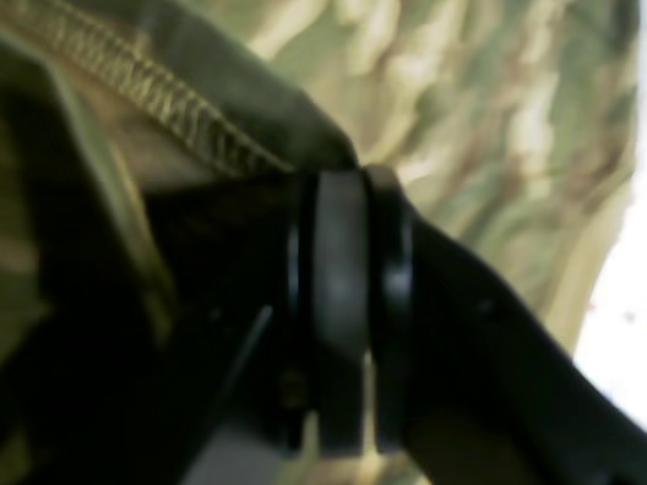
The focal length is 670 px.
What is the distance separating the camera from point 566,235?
0.277m

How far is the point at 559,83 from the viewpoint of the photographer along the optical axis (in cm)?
30.1

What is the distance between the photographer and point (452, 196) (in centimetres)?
26.1

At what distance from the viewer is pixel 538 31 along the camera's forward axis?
30.2 cm

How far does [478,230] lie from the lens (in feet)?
0.858

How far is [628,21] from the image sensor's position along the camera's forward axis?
328 mm

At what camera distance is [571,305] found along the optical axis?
0.880ft

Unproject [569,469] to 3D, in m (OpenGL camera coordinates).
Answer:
(0.022, -0.020, -0.058)

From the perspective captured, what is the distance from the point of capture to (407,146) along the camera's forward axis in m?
0.256

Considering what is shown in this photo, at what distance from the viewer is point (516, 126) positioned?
0.284 meters

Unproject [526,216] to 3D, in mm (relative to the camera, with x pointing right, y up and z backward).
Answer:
(84, 11, -272)
